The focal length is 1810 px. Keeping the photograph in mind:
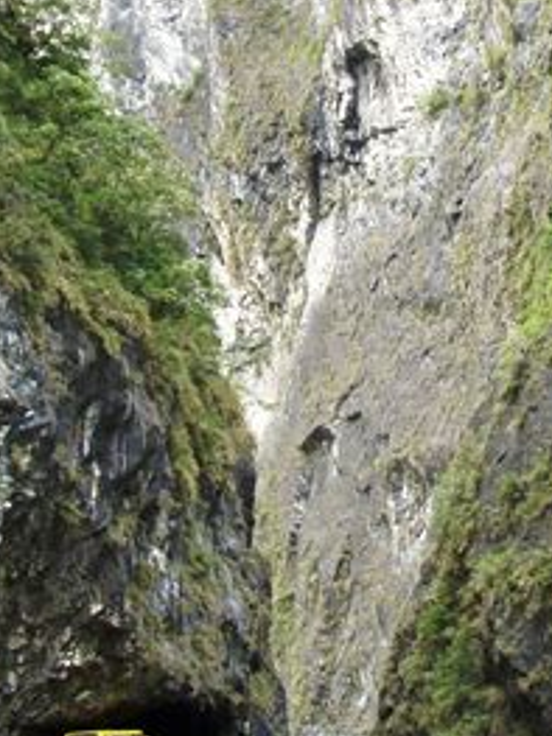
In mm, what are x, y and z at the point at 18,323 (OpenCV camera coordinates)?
(-3555, -626, 25161)

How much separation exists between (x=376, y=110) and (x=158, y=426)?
97.0 ft

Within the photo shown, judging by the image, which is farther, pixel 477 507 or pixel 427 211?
pixel 427 211

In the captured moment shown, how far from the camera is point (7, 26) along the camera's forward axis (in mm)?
31646

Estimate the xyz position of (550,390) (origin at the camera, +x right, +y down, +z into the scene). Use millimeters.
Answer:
(4264, 344, 28237)

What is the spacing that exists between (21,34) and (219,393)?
316 inches

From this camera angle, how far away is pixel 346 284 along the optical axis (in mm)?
57605

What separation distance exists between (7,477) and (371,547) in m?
29.4

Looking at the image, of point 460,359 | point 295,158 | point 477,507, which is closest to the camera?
point 477,507

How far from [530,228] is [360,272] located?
52.7 feet

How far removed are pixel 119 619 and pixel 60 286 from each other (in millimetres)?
4979

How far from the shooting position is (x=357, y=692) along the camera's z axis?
2015 inches

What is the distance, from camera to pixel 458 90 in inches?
2073

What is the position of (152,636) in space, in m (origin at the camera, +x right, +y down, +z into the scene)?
(-1.87, 4.06, 28.14)

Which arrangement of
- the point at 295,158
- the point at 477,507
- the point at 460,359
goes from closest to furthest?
the point at 477,507 → the point at 460,359 → the point at 295,158

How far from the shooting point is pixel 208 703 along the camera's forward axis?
1190 inches

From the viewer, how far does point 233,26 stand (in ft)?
226

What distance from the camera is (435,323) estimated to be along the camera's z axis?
50158 mm

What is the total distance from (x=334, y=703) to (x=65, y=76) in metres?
25.9

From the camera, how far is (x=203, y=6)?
70839mm

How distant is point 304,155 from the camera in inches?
2499

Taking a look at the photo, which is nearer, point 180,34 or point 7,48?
point 7,48

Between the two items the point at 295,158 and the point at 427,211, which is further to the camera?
the point at 295,158
